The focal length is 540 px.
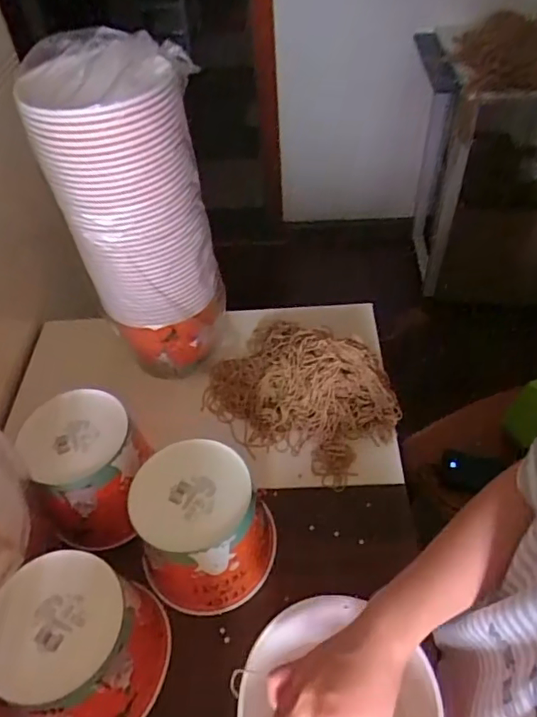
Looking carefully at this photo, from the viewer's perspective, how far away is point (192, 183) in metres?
0.68

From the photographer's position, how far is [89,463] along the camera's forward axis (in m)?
0.63

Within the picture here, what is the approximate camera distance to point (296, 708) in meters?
0.38

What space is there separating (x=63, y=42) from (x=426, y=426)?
94.6 cm

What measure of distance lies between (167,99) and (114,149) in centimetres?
7.7

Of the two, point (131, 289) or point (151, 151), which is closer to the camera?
point (151, 151)

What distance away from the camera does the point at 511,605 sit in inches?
14.22

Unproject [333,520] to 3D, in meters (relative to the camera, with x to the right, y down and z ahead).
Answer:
(0.083, 0.206, 0.691)

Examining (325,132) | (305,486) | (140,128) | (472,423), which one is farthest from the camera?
(472,423)

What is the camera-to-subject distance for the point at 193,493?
23.12 inches

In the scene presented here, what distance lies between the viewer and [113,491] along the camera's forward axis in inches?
24.85

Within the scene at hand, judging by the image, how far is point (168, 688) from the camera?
0.58m

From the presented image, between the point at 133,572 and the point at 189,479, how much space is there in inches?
6.00

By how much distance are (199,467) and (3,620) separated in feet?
0.76

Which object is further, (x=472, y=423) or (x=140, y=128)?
(x=472, y=423)

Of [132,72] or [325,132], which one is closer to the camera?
[132,72]

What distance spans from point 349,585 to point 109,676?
0.997 feet

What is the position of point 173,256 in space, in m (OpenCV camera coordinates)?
(-0.122, -0.132, 0.700)

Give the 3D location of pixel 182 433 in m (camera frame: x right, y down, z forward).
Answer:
(-0.130, 0.113, 0.815)

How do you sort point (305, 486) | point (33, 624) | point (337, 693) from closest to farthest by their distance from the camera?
point (337, 693) < point (33, 624) < point (305, 486)

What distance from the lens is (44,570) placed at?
53.2cm

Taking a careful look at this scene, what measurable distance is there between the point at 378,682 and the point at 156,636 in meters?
0.28

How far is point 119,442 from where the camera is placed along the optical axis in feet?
2.09
